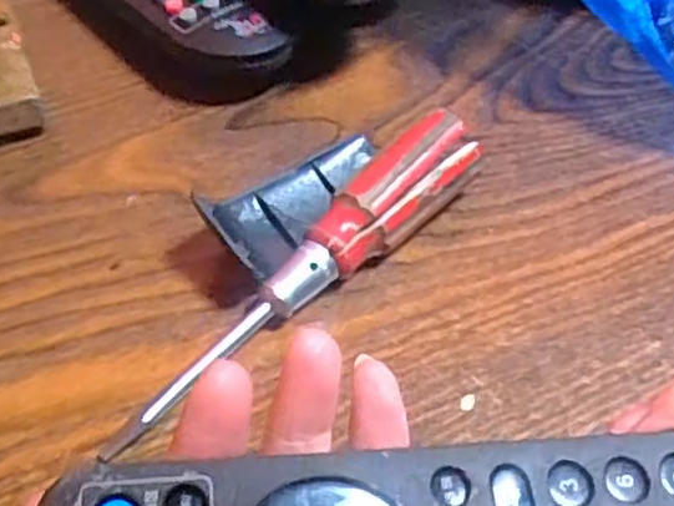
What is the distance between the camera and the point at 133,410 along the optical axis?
0.219 meters

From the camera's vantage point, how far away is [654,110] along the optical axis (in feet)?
0.998

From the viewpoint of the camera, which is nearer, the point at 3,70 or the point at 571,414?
the point at 571,414

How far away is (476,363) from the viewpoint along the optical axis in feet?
0.758

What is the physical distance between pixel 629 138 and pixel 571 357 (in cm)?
10.2

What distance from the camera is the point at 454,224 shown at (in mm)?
264

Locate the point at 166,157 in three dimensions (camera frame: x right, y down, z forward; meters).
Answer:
(-0.057, -0.032, 0.280)

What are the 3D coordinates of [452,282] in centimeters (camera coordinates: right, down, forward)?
(3.5, 0.9, 24.9)

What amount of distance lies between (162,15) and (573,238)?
163 mm

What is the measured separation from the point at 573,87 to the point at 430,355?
136mm

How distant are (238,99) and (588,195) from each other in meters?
0.127

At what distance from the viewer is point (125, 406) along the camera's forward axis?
0.219 metres

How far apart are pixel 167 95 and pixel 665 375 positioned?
0.629ft

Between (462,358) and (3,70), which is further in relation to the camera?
(3,70)

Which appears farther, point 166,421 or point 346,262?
point 346,262

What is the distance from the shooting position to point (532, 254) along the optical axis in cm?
25.8

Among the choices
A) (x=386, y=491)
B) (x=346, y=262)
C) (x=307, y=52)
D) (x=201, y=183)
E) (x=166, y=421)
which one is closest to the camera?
(x=386, y=491)

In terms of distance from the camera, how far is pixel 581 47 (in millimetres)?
327

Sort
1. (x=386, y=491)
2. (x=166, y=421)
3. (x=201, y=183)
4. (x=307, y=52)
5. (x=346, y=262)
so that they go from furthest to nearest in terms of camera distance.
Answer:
1. (x=307, y=52)
2. (x=201, y=183)
3. (x=346, y=262)
4. (x=166, y=421)
5. (x=386, y=491)

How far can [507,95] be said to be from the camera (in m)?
0.306

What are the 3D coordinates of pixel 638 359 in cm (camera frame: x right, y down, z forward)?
(8.6, 3.0, 23.3)

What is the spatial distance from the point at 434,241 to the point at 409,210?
0.020 m

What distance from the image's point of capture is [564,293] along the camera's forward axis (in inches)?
9.77
